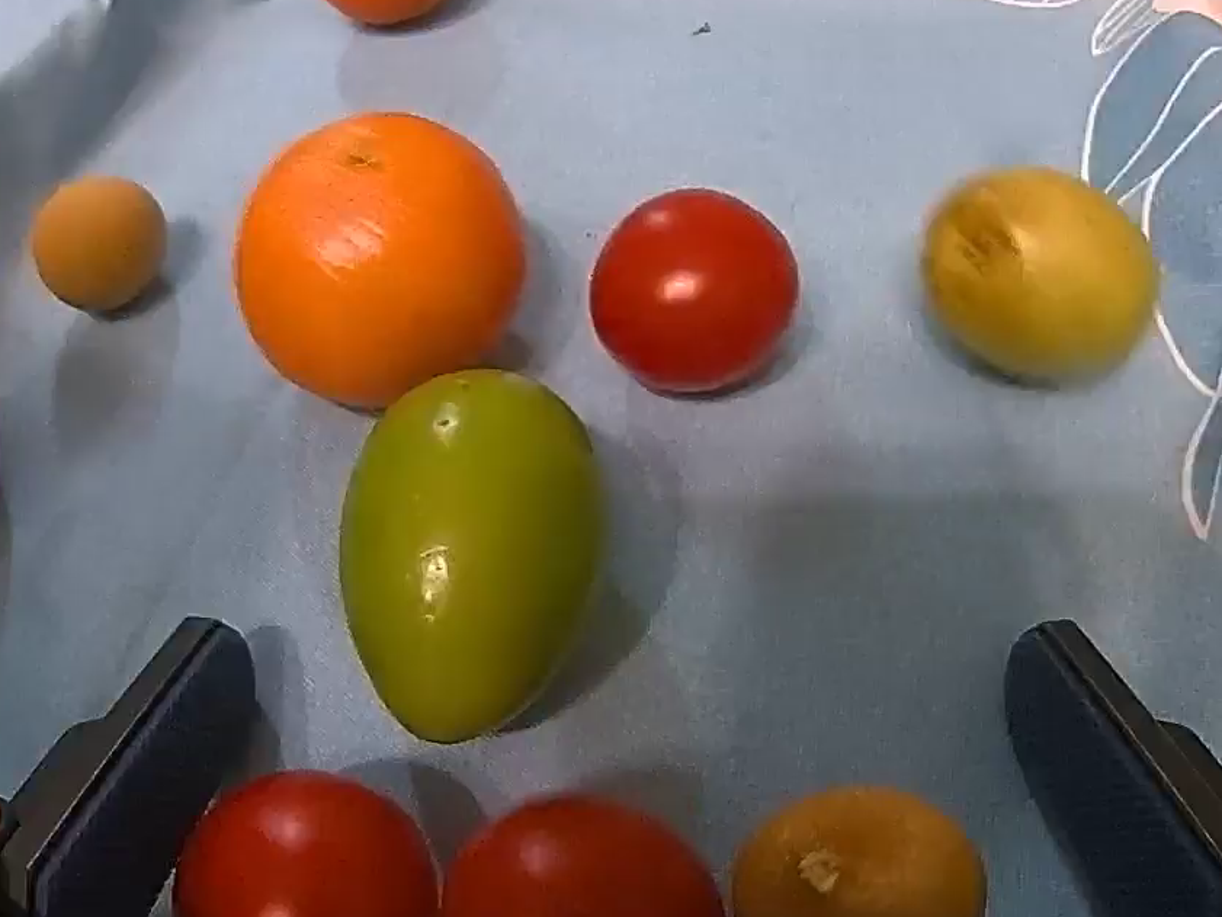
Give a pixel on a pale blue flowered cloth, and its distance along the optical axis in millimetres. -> (788, 71), 207 mm
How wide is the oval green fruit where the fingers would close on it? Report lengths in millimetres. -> about 31 mm
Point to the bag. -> bag not found
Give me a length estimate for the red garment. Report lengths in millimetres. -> can't see any red garment
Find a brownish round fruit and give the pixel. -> (860, 901)
